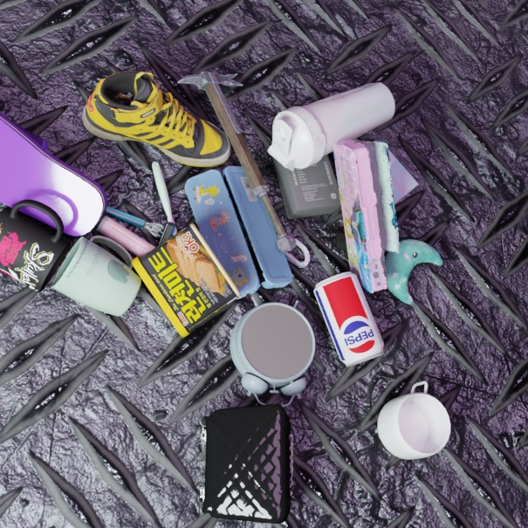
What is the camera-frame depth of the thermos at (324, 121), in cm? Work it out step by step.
Opposite edges: (268, 150), (394, 99)
True size parallel to the image plane: about 21.3 cm
Size in the image = sqrt((394 - 268)^2 + (150 - 99)^2) = 136 px
Focal length: about 800 px
Depth = focal length * true size / size in the image = 800 * 21.3 / 136 = 125.3 cm
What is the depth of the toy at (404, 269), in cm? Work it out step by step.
Opposite edges: (427, 244), (390, 292)
True size parallel to the image plane: about 9.9 cm
Size in the image = sqrt((427 - 390)^2 + (292 - 244)^2) = 61 px
Depth = focal length * true size / size in the image = 800 * 9.9 / 61 = 129.8 cm
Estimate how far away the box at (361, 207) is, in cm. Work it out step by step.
Opposite edges: (357, 140), (379, 292)
True size parallel to the image plane: about 23.4 cm
Size in the image = sqrt((379 - 357)^2 + (292 - 140)^2) = 154 px
Depth = focal length * true size / size in the image = 800 * 23.4 / 154 = 121.6 cm
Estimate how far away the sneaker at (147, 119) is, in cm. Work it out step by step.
Opposite edges: (87, 99), (230, 145)
True size parallel to the image plane: about 22.7 cm
Size in the image = sqrt((230 - 87)^2 + (145 - 99)^2) = 150 px
Depth = focal length * true size / size in the image = 800 * 22.7 / 150 = 121.1 cm
